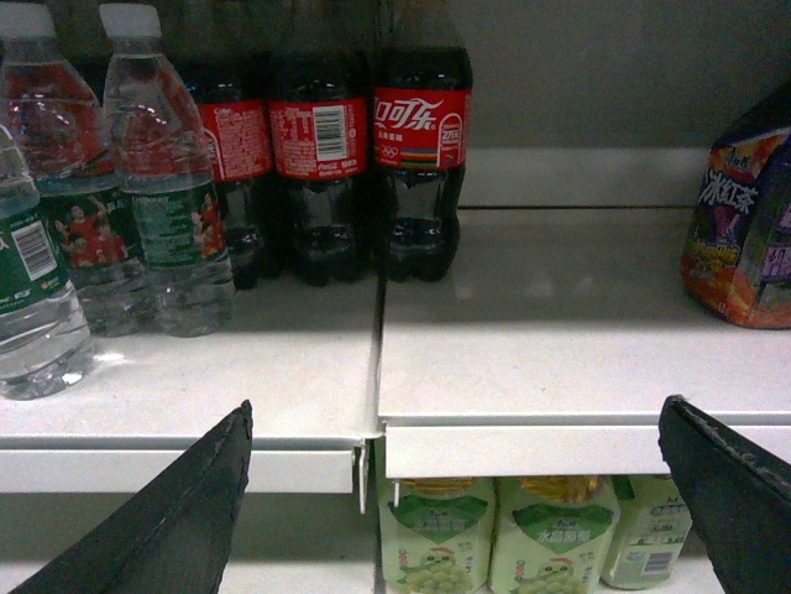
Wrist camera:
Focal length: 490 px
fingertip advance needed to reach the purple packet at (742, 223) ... 0.266 m.
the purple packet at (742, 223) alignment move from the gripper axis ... Right by 0.232 m and down by 0.056 m.
